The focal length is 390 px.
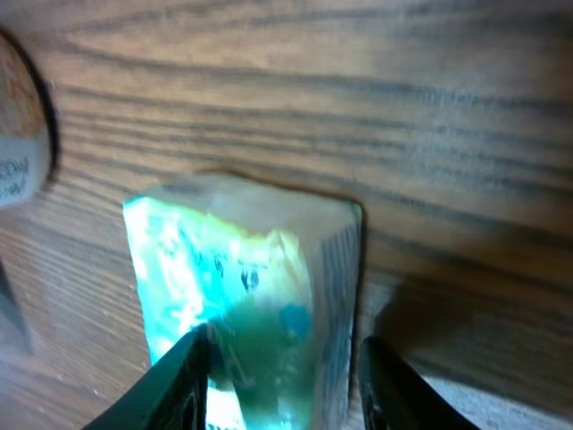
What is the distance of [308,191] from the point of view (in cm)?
9.3

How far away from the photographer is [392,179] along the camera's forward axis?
82 millimetres

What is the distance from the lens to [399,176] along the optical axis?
0.081 metres

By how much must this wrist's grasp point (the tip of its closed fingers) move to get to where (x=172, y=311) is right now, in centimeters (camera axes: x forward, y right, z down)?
(0.1, -3.0, -1.1)

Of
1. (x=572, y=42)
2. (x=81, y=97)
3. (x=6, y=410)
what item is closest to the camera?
(x=572, y=42)

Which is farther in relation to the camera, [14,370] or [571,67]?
[14,370]

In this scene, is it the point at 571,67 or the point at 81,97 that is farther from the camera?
the point at 81,97

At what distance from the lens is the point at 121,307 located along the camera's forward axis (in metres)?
0.154

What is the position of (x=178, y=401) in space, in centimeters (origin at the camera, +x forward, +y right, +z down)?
(7.1, -2.0, 3.4)

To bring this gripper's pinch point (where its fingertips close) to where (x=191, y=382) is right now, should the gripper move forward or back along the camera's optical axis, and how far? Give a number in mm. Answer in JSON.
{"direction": "back", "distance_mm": 17}

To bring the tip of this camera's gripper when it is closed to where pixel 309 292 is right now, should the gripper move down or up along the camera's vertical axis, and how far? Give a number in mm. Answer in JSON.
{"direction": "up", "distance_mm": 19}

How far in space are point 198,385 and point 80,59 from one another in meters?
0.102

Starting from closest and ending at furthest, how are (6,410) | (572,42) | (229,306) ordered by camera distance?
(572,42) < (229,306) < (6,410)

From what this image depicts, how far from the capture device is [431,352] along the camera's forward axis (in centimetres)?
9.1

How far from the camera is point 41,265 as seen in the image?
0.178 metres

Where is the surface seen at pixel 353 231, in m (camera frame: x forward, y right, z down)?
(0.086, 0.015, 0.004)

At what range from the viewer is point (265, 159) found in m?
0.097

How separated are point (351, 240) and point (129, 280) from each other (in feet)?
0.314

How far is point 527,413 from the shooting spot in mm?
83

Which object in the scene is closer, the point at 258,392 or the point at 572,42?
the point at 572,42

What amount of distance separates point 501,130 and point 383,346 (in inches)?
1.97

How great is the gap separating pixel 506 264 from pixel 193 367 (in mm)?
67

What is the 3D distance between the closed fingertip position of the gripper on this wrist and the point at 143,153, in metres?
0.073

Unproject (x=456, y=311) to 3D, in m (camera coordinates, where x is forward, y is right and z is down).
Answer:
(0.084, 0.037, 0.021)

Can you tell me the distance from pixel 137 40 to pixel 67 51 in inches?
1.28

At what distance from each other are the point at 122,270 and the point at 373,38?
0.119 meters

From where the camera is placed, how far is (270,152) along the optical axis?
9.5 cm
